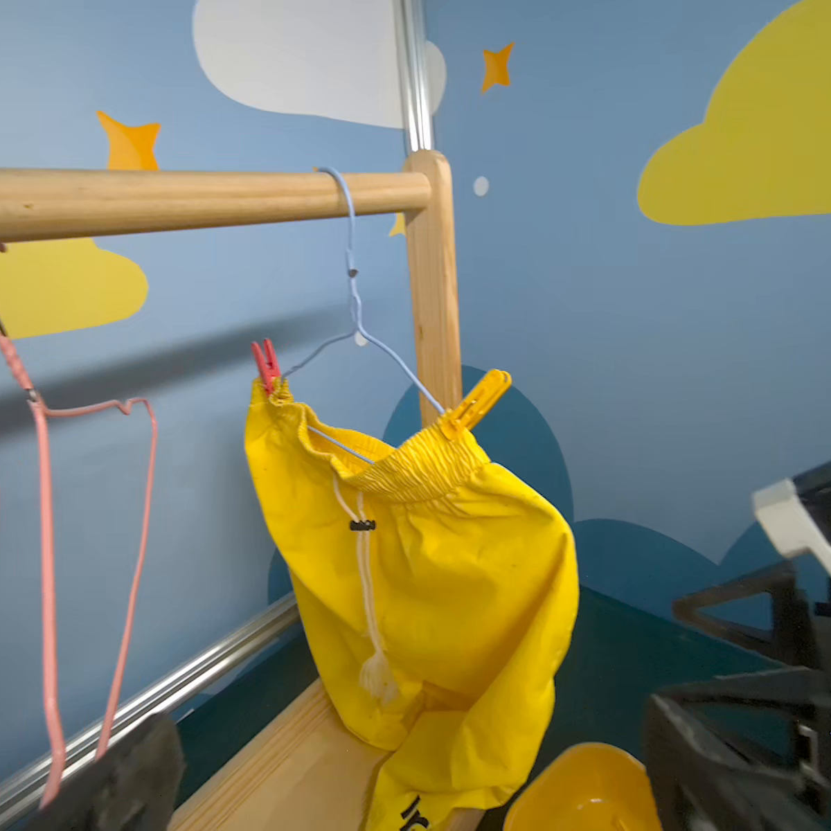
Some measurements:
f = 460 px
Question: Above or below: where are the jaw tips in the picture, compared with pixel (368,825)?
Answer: The jaw tips appear above pixel (368,825) in the picture.

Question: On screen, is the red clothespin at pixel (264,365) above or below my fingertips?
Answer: The red clothespin at pixel (264,365) appears above the fingertips in the image.

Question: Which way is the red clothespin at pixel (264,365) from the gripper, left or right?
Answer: Hmm, left.

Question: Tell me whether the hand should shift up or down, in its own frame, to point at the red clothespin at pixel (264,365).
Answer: To aim directly at the red clothespin at pixel (264,365), the end effector must shift, in its own frame, down.

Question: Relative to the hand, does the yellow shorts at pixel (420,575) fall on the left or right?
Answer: I'd say right.

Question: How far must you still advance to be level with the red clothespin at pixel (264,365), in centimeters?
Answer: 38.4 centimeters forward.

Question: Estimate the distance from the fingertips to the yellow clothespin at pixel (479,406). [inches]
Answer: The yellow clothespin at pixel (479,406) is 9.5 inches away.

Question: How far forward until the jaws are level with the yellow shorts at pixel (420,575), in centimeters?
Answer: 23.7 centimeters more.

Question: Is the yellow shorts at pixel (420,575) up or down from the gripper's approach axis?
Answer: In the gripper frame, the vertical direction toward the yellow shorts at pixel (420,575) is down.

